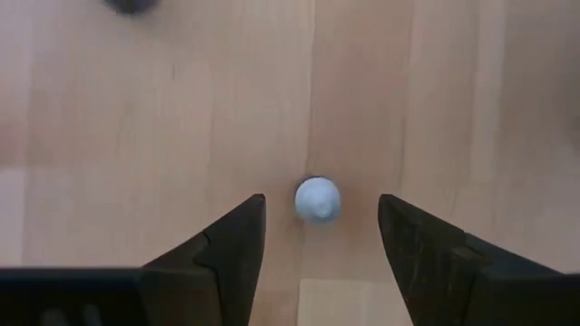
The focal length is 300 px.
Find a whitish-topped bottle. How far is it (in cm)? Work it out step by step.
Position in the image: (318, 199)
Endpoints: (317, 176), (317, 223)
Size in pixels = 223 - 176 = 47 px
Real size ≈ 1.9 cm
Depth = focal length · real size / size in pixels = 300 · 1.9 / 47 = 12.1 cm
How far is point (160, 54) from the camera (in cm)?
14.3
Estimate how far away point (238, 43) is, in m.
0.143
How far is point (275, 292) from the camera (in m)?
0.144
